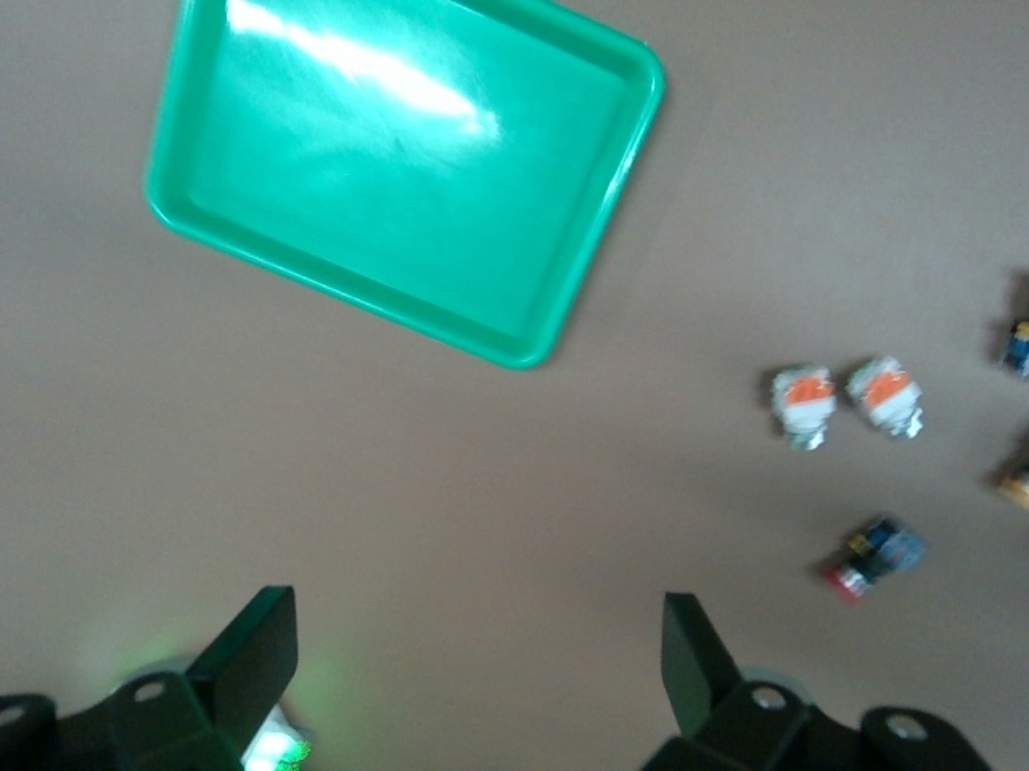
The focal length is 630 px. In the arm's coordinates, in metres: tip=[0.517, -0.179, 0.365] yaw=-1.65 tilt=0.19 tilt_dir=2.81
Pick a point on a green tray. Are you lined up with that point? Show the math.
Green tray: pixel (420, 159)
Where the gripper would land: (525, 355)
Error right in the image ≈ -0.079 m
Error up in the image ≈ 0.151 m
Image right, in the arm's axes = (cos(yaw), sin(yaw)) = (cos(-1.65), sin(-1.65)) = (-0.079, -0.997)
Image up, in the arm's axes = (-sin(yaw), cos(yaw)) = (0.997, -0.079)
Move = error right × image right + error up × image up = -0.079 × (-0.079, -0.997) + 0.151 × (0.997, -0.079) = (0.157, 0.067) m
New position = tip + move = (0.517, -0.179) + (0.157, 0.067) = (0.674, -0.112) m
Distance to move = √(0.157² + 0.067²) = 0.171 m
Lined up (within 0.02 m)? 0.171 ≥ 0.02, so no
